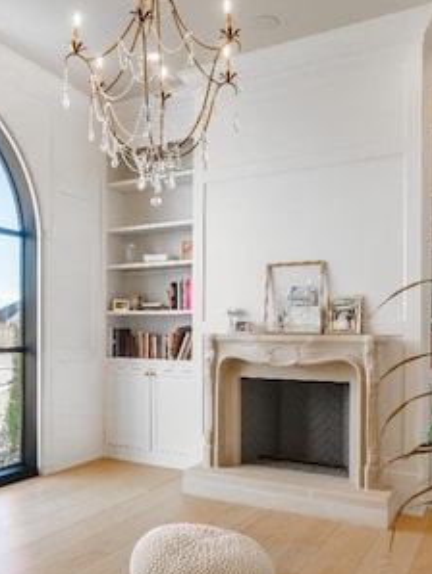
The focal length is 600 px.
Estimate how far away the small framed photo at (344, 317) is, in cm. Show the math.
Edge pixels: (344, 296), (344, 333)
True span ~ 25.5 cm
Span in pixels = 333 - 296 = 37 px
Depth = focal length * true span / span in pixels = 600 * 25.5 / 37 = 413.5 cm
